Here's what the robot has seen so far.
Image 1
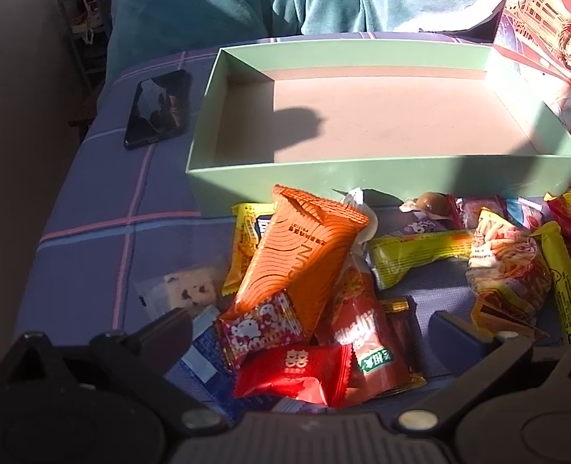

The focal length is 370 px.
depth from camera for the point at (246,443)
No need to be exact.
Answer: About 54mm
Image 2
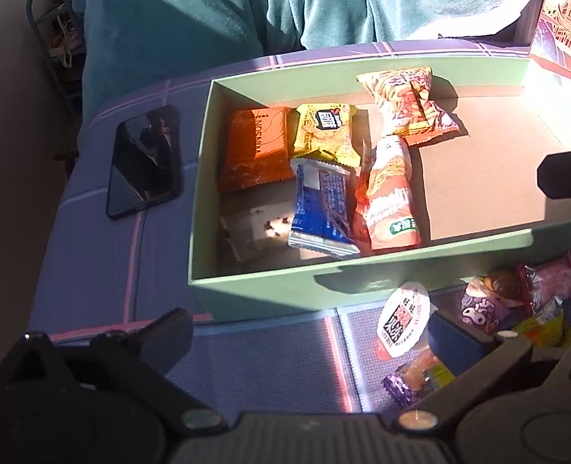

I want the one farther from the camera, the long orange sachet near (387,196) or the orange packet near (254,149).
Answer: The orange packet
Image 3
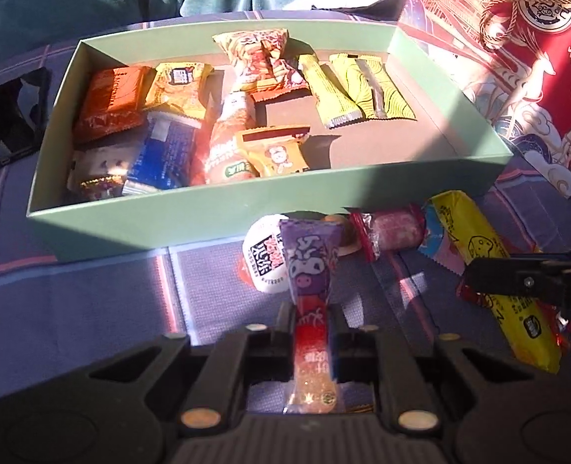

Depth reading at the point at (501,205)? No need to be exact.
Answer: About 316mm
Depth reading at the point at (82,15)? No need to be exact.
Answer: About 412mm
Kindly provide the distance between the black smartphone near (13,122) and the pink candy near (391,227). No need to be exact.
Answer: About 387mm
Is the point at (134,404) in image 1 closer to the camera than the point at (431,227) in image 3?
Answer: Yes
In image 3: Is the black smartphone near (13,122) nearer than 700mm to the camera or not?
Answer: Yes
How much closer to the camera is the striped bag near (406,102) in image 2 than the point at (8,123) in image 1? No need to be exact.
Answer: 527mm
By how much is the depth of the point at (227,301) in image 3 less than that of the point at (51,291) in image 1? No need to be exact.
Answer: 58mm
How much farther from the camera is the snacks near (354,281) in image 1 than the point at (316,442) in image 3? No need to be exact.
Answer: 205mm
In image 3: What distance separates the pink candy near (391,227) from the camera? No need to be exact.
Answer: About 268mm
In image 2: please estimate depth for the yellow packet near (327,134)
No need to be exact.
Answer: About 328mm
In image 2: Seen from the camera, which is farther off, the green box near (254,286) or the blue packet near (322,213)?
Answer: The blue packet
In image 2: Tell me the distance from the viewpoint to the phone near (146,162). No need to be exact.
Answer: About 364mm
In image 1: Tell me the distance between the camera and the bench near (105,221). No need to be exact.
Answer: About 338mm
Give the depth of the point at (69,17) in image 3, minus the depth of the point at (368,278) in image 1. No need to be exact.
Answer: 142mm
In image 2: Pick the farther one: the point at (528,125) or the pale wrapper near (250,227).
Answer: The point at (528,125)
